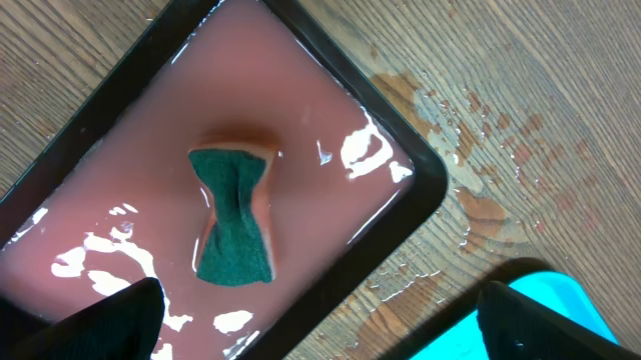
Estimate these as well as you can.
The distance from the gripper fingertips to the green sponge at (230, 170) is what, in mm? 117 millimeters
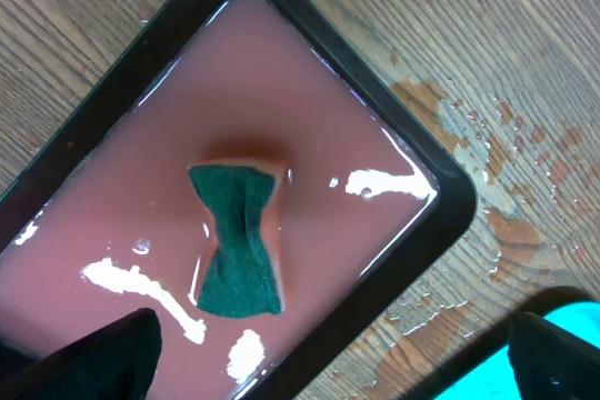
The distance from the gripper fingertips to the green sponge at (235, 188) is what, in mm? 117 millimeters
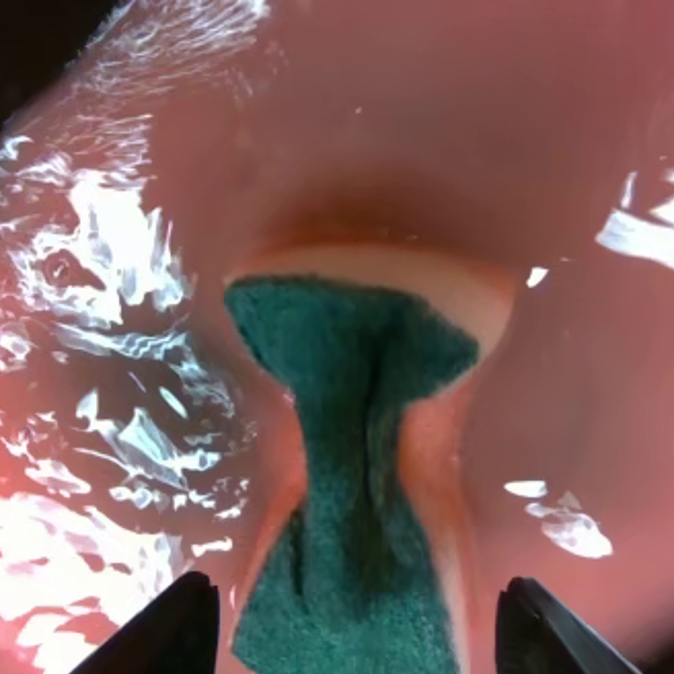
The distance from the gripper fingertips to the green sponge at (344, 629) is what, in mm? 37 millimeters
